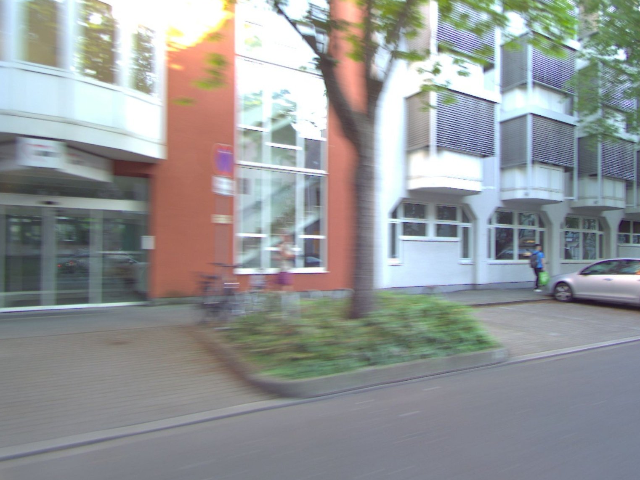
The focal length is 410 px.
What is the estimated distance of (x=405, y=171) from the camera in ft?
44.6

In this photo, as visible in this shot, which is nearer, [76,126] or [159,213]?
[76,126]

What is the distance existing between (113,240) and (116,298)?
1.56 metres

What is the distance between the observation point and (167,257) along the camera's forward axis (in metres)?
10.2

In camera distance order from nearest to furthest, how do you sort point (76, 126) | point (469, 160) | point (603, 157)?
point (76, 126), point (469, 160), point (603, 157)

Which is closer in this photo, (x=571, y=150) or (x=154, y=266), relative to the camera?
(x=154, y=266)

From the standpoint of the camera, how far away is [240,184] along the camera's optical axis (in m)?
12.9

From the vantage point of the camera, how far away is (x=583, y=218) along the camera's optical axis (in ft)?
68.6

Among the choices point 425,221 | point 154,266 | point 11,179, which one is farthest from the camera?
point 425,221

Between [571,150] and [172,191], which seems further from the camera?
[571,150]

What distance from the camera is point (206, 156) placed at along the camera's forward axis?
1076 centimetres

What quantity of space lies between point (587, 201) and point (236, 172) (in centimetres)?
1512

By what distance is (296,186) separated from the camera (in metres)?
12.0

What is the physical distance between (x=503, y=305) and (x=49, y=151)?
36.9 feet

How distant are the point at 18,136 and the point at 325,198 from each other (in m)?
7.35

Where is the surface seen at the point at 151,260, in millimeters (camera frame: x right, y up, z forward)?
(-4038, -470, 10075)

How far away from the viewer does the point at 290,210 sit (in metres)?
13.9

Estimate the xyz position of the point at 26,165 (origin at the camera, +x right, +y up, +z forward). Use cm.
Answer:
(-562, 136, 812)

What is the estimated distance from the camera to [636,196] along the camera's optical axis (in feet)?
65.2

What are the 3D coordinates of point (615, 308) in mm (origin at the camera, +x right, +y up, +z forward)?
(8069, -1809, 11058)

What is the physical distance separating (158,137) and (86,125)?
1545 mm

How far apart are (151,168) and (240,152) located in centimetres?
350

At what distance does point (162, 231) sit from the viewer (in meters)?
10.2
